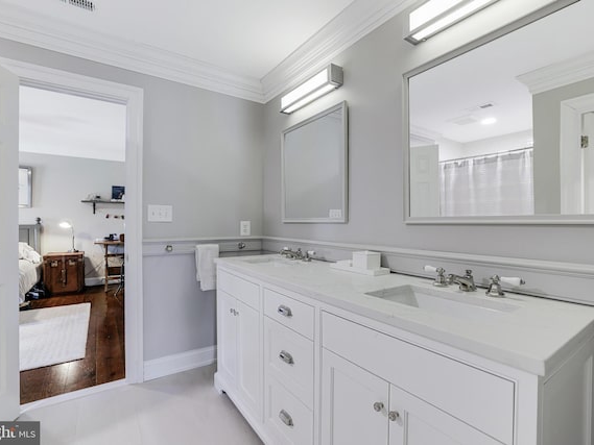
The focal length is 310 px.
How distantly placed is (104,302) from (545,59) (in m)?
5.12

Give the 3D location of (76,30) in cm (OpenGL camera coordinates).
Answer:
(-136, 119, -191)

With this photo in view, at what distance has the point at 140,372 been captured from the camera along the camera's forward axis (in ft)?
7.09

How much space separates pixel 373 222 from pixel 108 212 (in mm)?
5528

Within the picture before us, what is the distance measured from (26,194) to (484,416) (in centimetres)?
641

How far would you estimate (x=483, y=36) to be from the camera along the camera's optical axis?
118 centimetres

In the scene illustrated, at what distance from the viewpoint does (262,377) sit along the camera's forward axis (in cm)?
151

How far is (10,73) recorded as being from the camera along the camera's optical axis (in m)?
1.71

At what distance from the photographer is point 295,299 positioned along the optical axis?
127 centimetres

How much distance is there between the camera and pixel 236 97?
8.41 feet

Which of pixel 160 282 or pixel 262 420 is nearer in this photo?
pixel 262 420

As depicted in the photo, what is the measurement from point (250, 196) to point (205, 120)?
0.70 meters

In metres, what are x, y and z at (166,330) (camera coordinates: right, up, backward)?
(-0.96, -0.80, -2.28)

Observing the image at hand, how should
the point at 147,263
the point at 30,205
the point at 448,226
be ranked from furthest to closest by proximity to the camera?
the point at 30,205, the point at 147,263, the point at 448,226

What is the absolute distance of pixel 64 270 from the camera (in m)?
4.83

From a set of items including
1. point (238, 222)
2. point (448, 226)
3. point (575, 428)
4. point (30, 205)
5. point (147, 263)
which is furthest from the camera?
point (30, 205)

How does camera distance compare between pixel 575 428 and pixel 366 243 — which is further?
pixel 366 243

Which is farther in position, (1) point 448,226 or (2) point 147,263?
(2) point 147,263

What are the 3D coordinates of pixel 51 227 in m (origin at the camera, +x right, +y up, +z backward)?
(-4.08, -0.09, -5.16)

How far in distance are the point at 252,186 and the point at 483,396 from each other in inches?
89.6

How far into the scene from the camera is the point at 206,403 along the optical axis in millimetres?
1906

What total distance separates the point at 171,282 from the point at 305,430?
150 centimetres

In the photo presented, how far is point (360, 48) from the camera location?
1715mm
